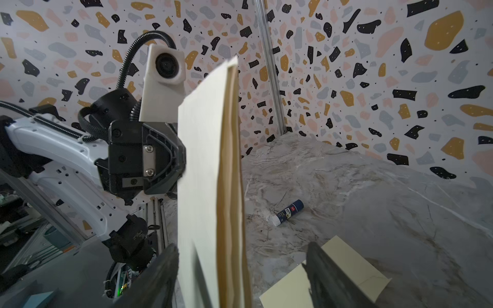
| lateral gap to the blue glue stick | 158 mm to the right |
